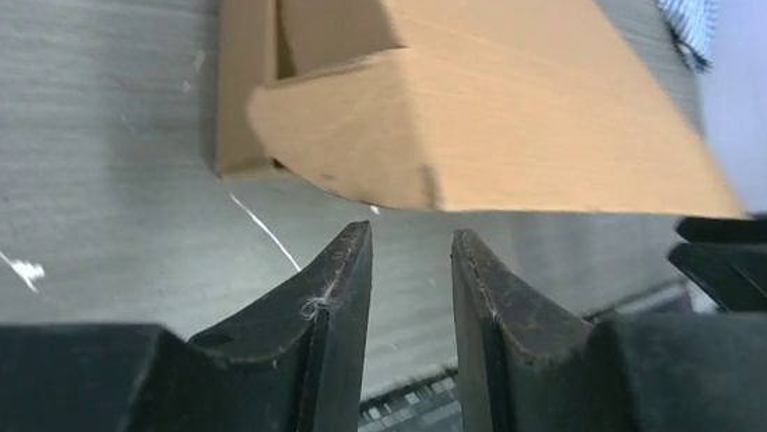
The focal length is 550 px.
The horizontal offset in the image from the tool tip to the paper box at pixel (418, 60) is 3 mm right.
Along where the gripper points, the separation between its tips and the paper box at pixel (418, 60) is 69 mm.
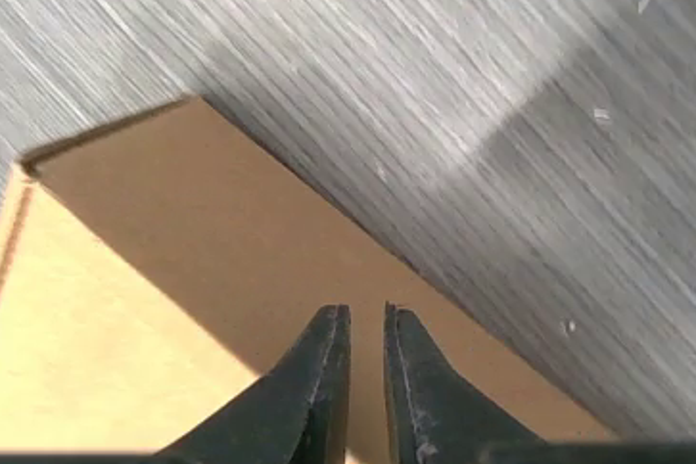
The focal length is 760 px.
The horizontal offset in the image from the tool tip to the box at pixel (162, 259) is 42 mm left.
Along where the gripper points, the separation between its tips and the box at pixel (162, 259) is 14 mm.
